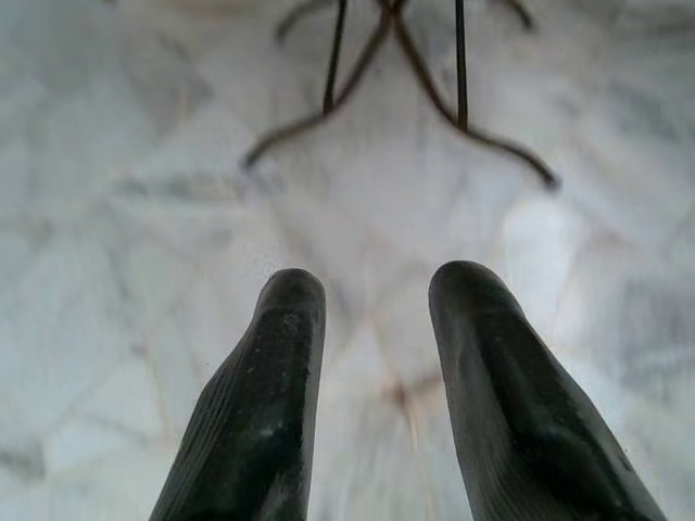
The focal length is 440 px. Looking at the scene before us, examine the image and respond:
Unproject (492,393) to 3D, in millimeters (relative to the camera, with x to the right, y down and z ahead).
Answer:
(21, 20, 64)

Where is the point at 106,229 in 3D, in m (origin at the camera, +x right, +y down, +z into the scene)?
(-0.488, -0.060, 0.876)

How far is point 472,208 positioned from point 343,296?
0.978 feet

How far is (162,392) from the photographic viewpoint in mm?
739

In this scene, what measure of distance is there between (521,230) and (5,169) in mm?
1097

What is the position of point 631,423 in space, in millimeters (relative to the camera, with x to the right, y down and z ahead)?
(416, 244, 646)

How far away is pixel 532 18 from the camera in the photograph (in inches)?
40.92

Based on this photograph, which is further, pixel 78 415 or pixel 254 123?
pixel 254 123

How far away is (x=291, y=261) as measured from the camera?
81.3cm

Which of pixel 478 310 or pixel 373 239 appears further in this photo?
pixel 373 239

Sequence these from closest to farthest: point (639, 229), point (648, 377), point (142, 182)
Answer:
point (648, 377)
point (639, 229)
point (142, 182)

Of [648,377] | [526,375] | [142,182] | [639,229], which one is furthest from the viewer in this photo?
[142,182]

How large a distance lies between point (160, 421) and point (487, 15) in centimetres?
112.7

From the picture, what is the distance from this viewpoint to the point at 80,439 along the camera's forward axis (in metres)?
0.73

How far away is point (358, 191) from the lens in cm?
86.4

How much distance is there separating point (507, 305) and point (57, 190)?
108.1cm

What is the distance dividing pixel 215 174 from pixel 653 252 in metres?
0.85

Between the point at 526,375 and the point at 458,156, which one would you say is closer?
the point at 526,375

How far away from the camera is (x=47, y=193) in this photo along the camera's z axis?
0.93 meters

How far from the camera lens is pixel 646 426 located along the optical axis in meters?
0.64

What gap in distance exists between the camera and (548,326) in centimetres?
73.3

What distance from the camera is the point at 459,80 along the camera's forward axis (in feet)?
2.62

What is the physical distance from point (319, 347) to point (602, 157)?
95.0 cm
